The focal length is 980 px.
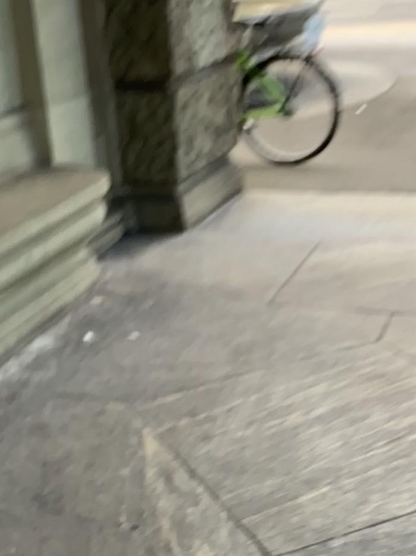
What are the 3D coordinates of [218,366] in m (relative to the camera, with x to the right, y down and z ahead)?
(0.04, 0.30, 3.36)

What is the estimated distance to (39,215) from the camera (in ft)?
11.9

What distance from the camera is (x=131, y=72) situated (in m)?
4.84

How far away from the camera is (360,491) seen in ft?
8.47

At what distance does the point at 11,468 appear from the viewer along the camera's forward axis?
277cm

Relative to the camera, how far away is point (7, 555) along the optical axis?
2.37m

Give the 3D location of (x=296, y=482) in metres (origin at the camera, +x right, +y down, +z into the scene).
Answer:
(0.24, 0.55, 2.64)

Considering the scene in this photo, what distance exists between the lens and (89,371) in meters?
3.37

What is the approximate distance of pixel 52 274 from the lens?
3821 mm

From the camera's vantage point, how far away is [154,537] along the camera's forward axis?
7.95 feet

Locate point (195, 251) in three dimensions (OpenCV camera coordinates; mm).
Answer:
(-59, -119, 4564)

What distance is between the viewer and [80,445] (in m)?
2.88
